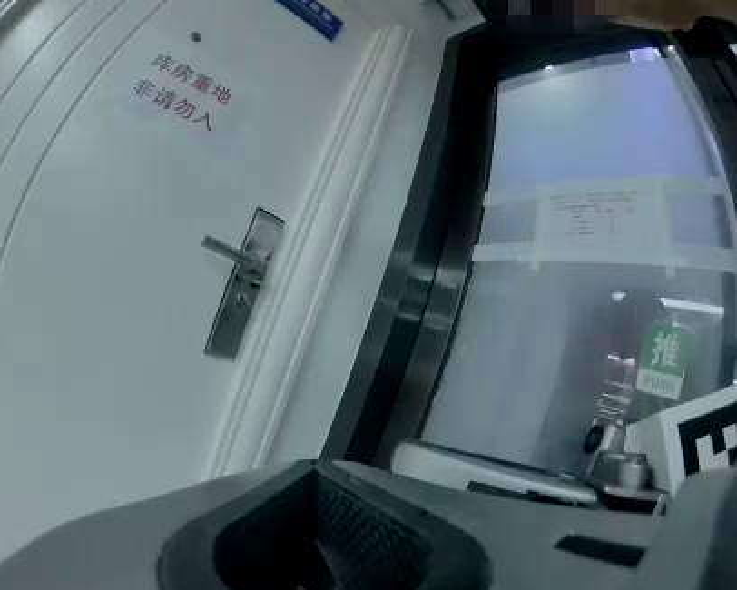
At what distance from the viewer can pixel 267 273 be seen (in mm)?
579

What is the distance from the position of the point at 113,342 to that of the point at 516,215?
104.8 centimetres

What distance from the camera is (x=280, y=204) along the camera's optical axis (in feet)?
1.984

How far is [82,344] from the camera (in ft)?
1.041

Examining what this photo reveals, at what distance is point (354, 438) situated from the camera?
25.46 inches

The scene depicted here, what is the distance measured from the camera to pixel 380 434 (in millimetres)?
711

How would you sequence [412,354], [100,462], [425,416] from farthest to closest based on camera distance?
[412,354] > [425,416] > [100,462]

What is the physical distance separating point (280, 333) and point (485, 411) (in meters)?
0.527

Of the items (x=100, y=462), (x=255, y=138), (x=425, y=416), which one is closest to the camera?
(x=100, y=462)

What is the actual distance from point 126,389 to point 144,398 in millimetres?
41

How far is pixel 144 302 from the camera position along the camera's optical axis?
0.403 m

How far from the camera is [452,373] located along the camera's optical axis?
71.0 centimetres

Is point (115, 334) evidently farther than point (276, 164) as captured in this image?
No

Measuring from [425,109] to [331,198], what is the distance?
651 millimetres

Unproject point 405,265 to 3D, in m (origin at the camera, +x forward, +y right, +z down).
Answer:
(0.787, 0.105, -0.082)

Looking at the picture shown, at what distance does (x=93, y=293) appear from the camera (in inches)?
13.24

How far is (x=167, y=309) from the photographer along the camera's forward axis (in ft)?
1.424

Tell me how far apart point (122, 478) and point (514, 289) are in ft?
3.391

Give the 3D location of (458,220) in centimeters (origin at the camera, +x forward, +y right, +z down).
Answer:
(88.5, 28.9, -23.8)

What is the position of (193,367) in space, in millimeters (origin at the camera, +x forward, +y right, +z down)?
(465, -351, 143)

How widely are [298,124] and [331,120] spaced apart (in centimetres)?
11.1

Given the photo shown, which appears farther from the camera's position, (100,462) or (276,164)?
(276,164)
